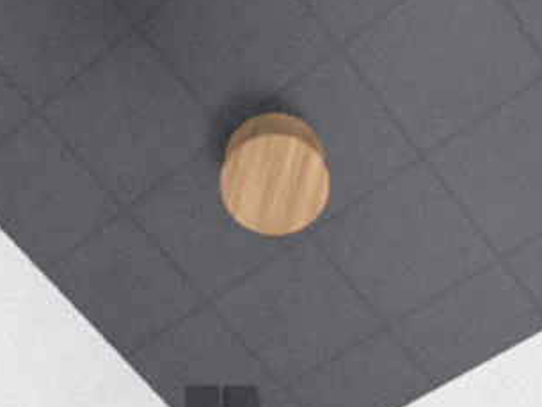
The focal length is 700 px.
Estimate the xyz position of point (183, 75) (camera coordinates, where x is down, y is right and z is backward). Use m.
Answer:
(-0.045, -0.031, -0.242)

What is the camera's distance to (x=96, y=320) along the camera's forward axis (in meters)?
0.28

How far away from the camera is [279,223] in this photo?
0.769ft

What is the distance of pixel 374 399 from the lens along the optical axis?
0.29 m

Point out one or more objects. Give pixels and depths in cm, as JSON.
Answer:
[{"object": "cylinder", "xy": [274, 175], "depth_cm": 22.8}]

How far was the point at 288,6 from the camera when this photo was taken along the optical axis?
23.3 centimetres

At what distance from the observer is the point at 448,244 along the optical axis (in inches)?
10.48

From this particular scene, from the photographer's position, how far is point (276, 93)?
244mm

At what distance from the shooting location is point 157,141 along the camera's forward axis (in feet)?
0.82

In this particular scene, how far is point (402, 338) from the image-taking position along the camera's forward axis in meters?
0.28
